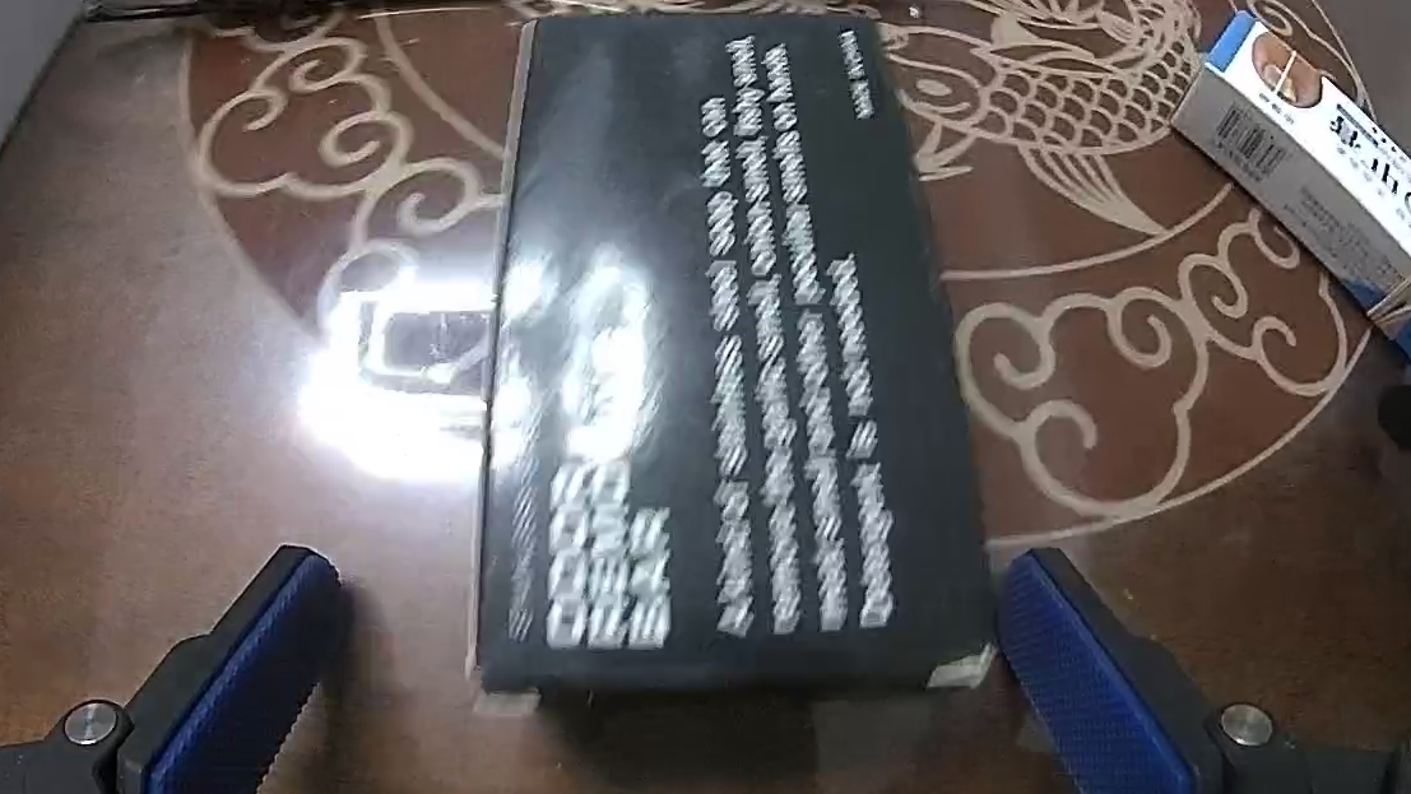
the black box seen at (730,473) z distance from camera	9.7 cm.
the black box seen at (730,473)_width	6.3 cm.
